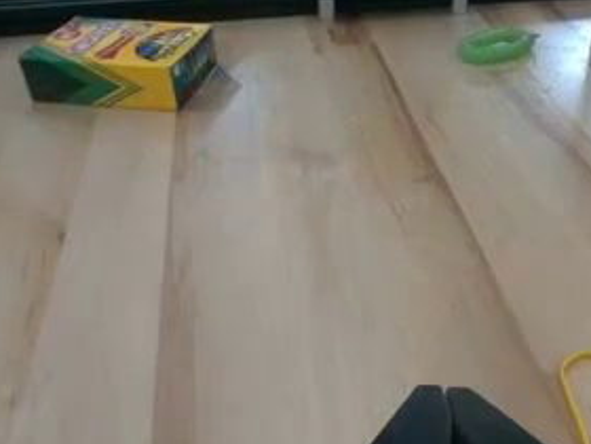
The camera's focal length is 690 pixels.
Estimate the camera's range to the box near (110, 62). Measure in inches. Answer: 15.8 inches
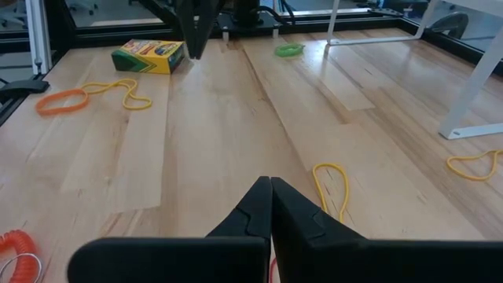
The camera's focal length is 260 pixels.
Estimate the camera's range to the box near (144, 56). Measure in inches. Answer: 15.7 inches
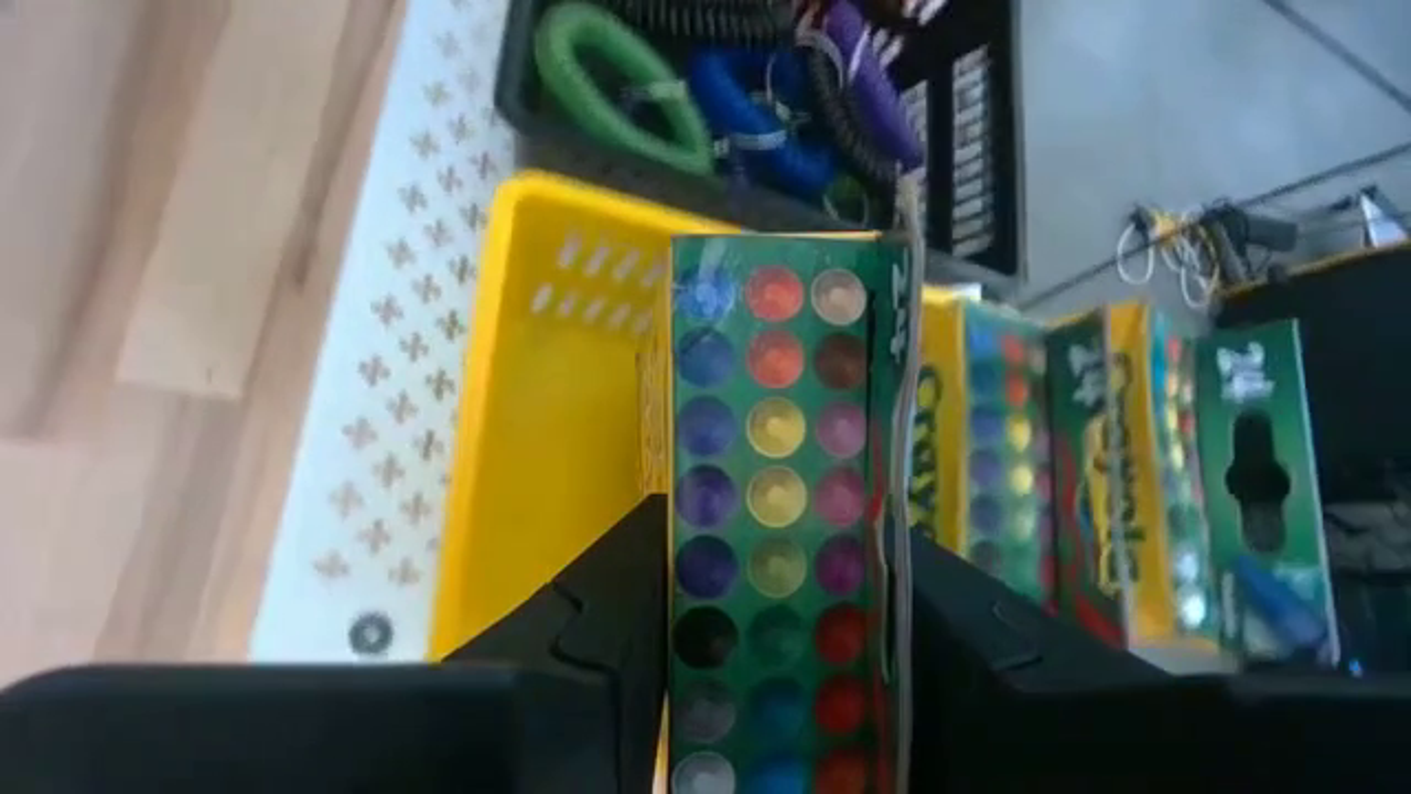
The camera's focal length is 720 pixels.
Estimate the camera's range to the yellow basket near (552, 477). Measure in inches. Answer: 7.5 inches
